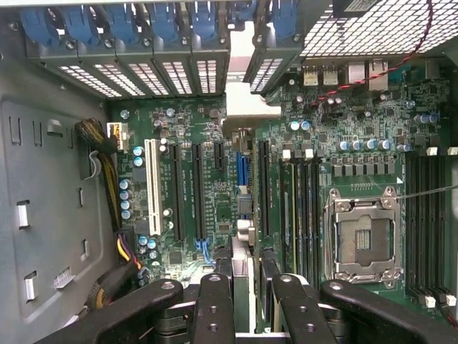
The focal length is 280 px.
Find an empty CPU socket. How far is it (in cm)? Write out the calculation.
Pixel: (366, 240)
Opposite edges: (362, 197), (363, 282)
Size in the image = √((363 - 362)² + (282 - 197)²) = 85 px
Actual size ≈ 8.4 cm
Distance from the camera = focal length × actual size / size in the image = 280 × 8.4 / 85 = 27.7 cm
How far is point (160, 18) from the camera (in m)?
0.14
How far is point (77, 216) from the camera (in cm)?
19.9
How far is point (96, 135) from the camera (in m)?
0.19
